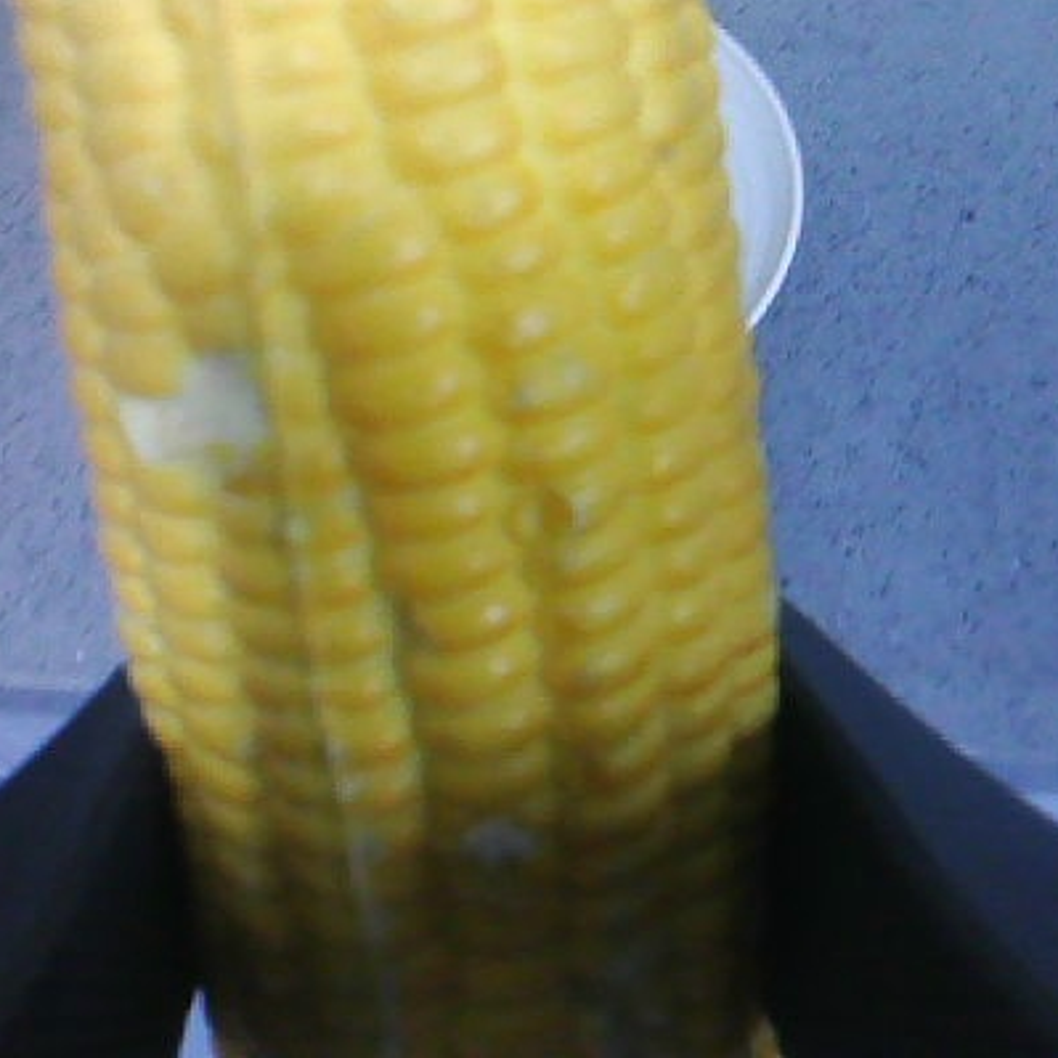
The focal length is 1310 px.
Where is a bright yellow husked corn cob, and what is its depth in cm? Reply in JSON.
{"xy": [369, 43], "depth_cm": 7.5}
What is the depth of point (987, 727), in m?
0.39
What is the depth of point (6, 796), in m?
0.09
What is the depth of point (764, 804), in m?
0.10
